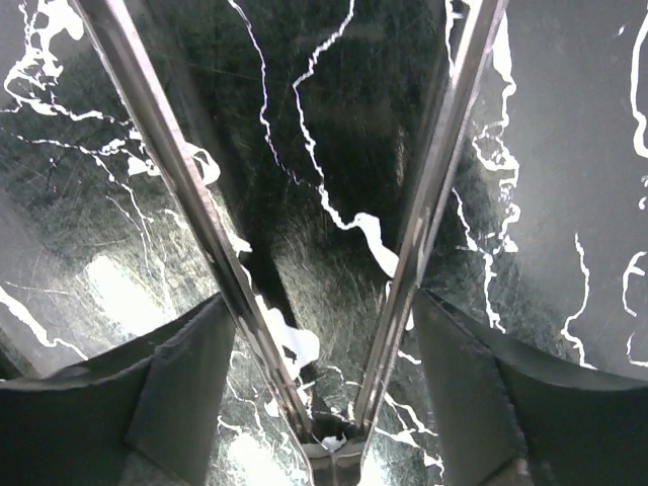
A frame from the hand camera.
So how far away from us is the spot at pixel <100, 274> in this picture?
Its depth is about 15.1 cm.
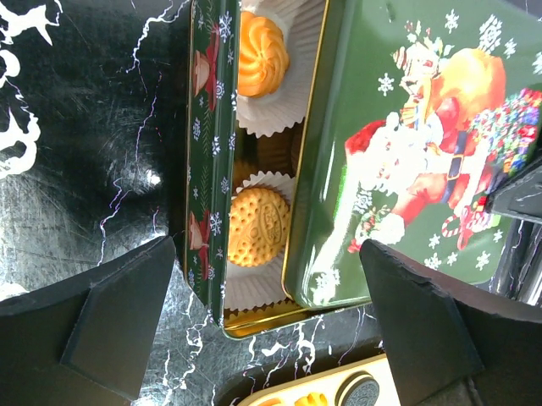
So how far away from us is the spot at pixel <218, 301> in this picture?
Its depth is about 15.0 cm.
